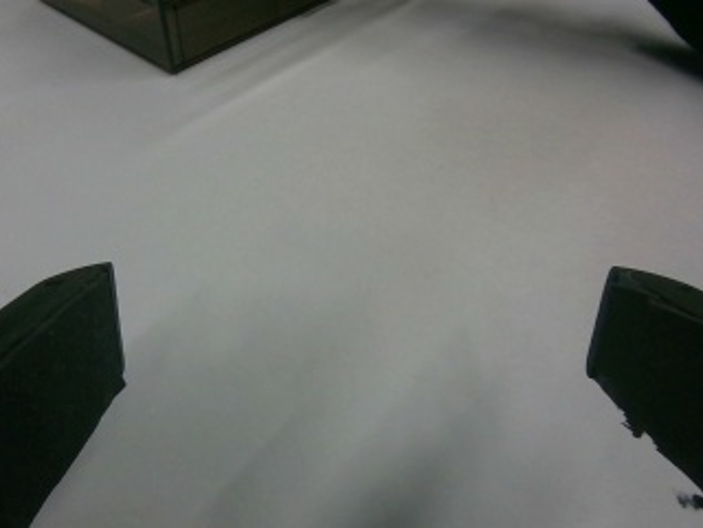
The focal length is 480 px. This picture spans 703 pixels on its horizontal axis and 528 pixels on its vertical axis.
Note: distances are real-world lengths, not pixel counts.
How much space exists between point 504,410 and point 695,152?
18.7 centimetres

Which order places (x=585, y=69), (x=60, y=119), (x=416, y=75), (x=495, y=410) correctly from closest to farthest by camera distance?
(x=495, y=410) → (x=60, y=119) → (x=416, y=75) → (x=585, y=69)

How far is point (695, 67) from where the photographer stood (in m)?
0.308

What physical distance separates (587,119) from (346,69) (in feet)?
0.428

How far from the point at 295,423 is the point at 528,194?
0.143 m

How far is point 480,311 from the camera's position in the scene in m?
0.173

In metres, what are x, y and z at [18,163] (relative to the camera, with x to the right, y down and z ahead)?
(-0.143, -0.043, 0.193)

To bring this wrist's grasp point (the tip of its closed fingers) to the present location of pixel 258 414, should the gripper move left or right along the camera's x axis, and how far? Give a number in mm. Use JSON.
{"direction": "left", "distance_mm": 27}

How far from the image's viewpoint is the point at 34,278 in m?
0.158

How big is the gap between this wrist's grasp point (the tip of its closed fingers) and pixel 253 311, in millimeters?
58

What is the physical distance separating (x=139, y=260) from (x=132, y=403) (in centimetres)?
5.5

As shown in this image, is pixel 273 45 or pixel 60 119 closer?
pixel 60 119

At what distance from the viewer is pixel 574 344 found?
6.66 inches

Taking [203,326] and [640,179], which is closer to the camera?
[203,326]

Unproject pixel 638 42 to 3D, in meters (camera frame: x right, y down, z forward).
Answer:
(0.184, -0.142, 0.323)

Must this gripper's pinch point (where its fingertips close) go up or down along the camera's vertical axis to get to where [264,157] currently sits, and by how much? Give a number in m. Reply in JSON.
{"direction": "up", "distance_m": 0.056}

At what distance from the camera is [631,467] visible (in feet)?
0.474

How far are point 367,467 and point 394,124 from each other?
0.164 m

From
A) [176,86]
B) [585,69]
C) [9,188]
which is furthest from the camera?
[585,69]

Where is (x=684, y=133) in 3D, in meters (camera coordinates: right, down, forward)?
(0.171, -0.068, 0.261)

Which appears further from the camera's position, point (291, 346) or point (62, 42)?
point (62, 42)

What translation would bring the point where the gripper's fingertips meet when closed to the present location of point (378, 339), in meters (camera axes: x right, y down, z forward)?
(0.009, 0.018, 0.046)

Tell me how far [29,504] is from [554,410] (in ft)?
0.462

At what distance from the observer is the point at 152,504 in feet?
0.394

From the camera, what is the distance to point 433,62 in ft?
0.924

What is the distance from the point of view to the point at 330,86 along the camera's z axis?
0.254 metres

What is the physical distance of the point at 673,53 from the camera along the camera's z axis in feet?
1.038
